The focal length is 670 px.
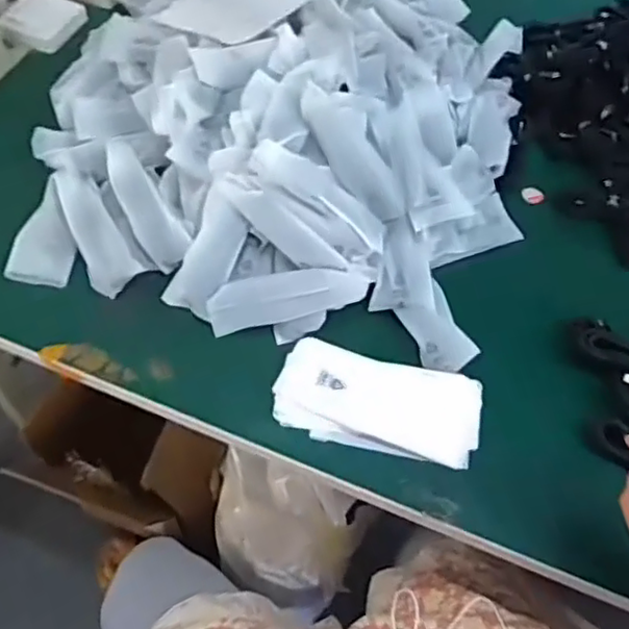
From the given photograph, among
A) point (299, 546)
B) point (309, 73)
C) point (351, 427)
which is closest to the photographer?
point (351, 427)

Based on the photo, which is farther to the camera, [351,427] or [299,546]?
[299,546]

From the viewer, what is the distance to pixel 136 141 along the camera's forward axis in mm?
757

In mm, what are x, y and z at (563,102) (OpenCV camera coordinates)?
(301, -256, 807)

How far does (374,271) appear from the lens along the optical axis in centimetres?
66.0

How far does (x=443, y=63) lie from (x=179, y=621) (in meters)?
0.71

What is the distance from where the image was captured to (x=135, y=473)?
1018 mm

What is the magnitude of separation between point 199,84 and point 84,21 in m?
0.30

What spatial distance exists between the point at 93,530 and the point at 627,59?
1165 millimetres

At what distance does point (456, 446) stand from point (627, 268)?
0.983 feet

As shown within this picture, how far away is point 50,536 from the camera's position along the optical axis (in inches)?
50.43

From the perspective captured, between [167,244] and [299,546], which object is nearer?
[167,244]

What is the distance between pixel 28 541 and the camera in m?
1.29

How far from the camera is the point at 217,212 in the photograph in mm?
668

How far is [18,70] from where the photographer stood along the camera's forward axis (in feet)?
2.86

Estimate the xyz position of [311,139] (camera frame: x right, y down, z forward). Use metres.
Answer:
(-0.003, -0.175, 0.666)

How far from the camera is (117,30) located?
0.84 m

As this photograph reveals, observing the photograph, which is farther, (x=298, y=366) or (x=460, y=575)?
(x=460, y=575)

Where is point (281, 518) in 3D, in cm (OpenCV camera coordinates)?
(-4.0, 25.0, 82.2)

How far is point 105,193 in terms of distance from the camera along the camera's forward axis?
719 millimetres

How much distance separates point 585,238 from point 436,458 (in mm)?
324

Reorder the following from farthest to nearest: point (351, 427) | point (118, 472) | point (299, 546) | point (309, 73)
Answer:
point (118, 472) > point (299, 546) > point (309, 73) > point (351, 427)

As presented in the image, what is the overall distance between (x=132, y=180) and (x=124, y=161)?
0.080 ft
